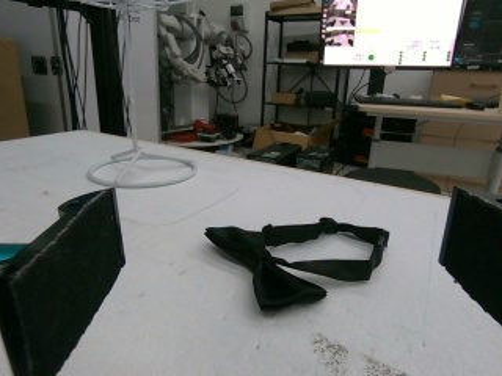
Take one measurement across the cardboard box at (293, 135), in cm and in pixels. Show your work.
Physical span ≈ 63.5 cm
Opposite edges: (255, 139), (332, 132)
Span in the image = √((332 − 255)² + (139 − 132)²) = 77 px
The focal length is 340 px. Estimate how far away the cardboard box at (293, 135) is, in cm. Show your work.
Distance from the camera = focal length × physical span / span in the image = 340 × 63.5 / 77 = 280.4 cm
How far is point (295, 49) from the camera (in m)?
3.110
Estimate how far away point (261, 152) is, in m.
1.780
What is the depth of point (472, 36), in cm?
151.6
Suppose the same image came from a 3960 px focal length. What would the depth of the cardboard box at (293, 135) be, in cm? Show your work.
Distance from the camera = focal length × physical span / span in the image = 3960 × 63.5 / 77 = 3265.7 cm
